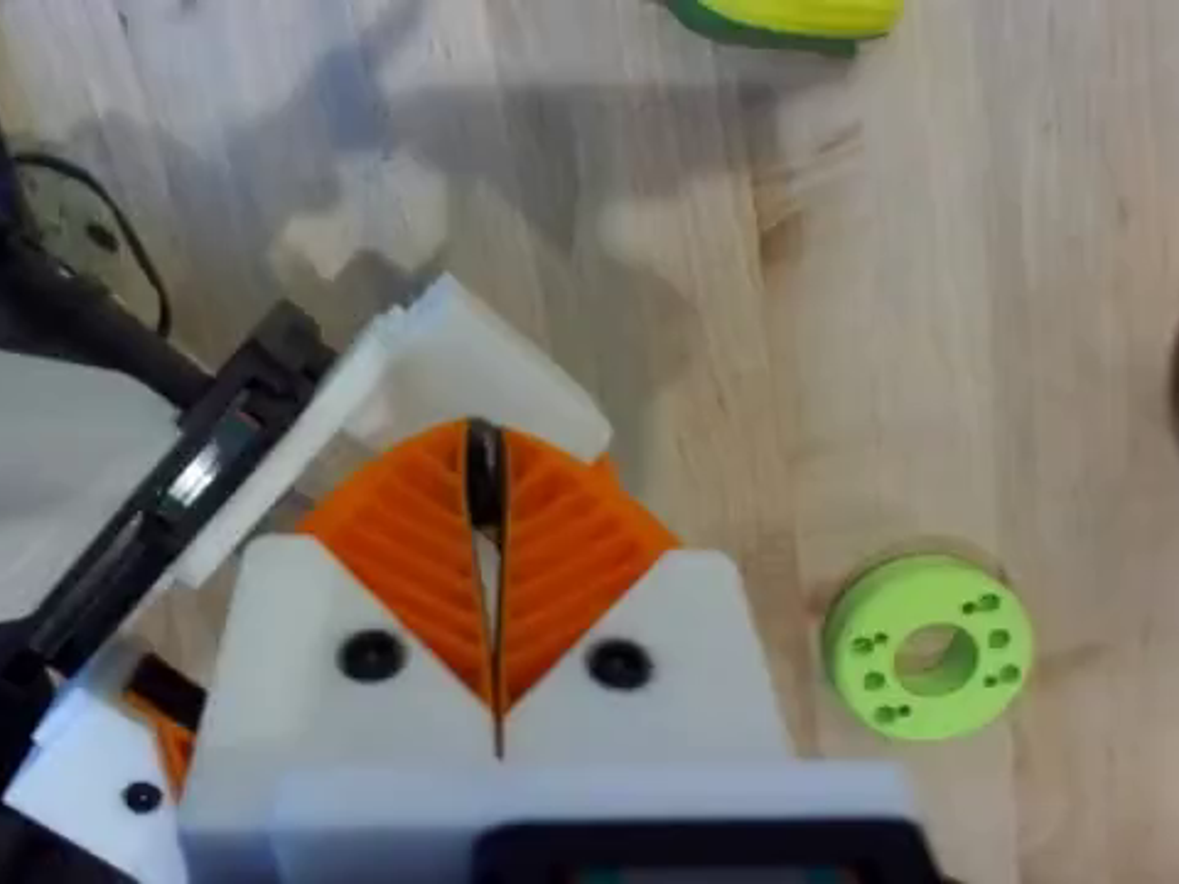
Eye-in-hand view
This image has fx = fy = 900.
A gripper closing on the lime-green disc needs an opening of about 91 millimeters.
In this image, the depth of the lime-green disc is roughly 406 millimeters.
